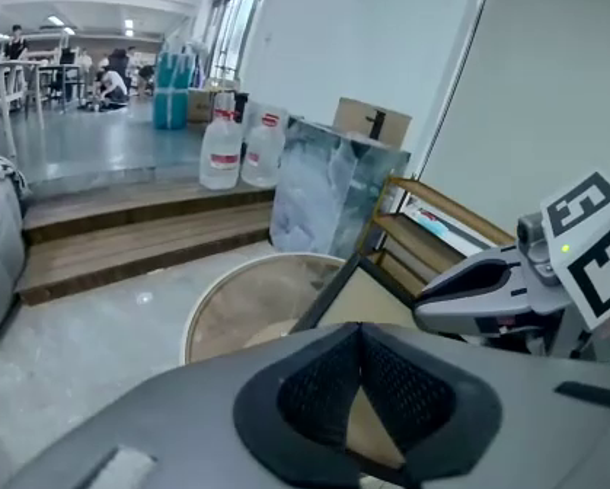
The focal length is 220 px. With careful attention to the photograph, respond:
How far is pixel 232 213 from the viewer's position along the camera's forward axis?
4.997 feet

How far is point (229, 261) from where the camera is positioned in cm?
129.4

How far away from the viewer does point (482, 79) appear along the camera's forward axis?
2.644 feet

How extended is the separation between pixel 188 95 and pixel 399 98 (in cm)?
259.4

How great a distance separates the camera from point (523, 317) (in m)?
0.104

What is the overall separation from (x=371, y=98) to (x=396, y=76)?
22.0 cm

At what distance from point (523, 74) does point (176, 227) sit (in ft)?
7.254

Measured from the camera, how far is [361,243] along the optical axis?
1.215 meters

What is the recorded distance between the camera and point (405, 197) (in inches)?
47.02

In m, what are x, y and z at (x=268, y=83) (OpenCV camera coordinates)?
(-0.452, -1.660, 1.982)

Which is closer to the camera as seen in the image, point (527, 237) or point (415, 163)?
point (527, 237)

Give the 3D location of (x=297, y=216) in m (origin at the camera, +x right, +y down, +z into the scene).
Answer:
(-0.042, -0.154, 1.202)

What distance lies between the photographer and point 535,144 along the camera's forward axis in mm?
719

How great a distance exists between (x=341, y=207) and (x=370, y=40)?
49.06 inches

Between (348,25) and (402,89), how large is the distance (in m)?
0.757

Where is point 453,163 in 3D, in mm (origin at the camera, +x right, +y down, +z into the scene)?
(930, -504, 1126)

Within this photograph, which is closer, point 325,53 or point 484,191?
point 484,191

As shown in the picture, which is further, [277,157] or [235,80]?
[235,80]

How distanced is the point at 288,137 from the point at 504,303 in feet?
3.865

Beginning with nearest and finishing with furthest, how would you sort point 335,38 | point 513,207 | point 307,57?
point 513,207, point 335,38, point 307,57

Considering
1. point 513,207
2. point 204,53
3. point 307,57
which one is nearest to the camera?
point 513,207

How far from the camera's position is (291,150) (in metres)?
1.103

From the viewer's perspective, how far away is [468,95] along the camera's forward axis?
90.8 cm
